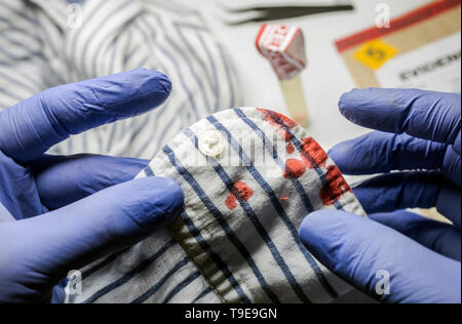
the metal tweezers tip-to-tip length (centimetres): 12.0
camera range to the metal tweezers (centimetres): 53.9
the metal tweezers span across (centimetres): 1.1
